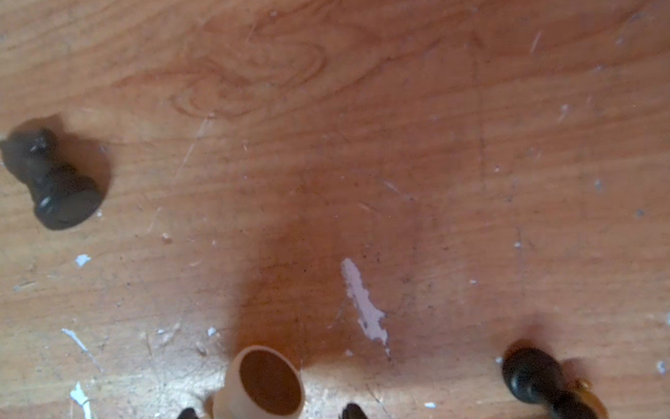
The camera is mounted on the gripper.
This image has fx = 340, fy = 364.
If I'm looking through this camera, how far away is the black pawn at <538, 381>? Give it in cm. around 11.2 cm
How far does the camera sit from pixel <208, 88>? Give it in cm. around 10.0 cm
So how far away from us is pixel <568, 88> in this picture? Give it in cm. around 11.2 cm
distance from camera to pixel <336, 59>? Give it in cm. around 10.3 cm
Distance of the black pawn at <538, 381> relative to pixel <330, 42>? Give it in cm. around 11.0 cm
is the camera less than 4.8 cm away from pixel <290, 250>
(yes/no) no
